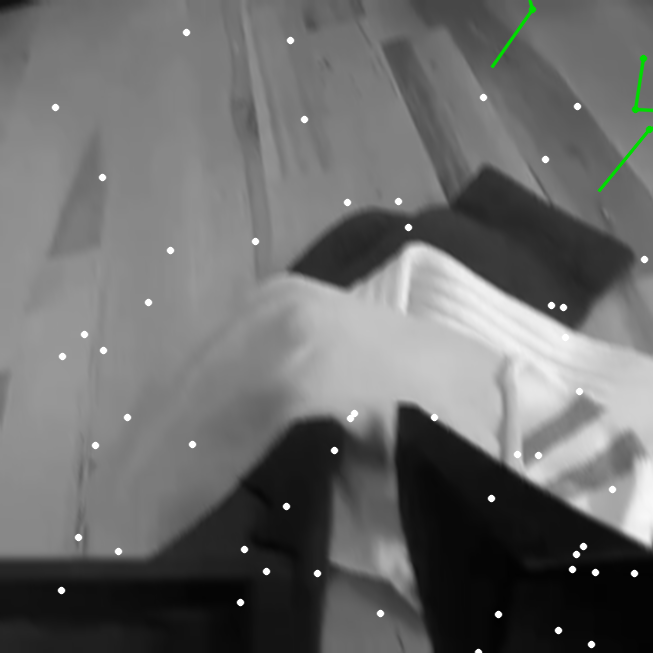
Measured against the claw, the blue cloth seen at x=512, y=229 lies right.
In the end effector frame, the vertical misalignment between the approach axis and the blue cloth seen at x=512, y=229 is 0.005 metres up.
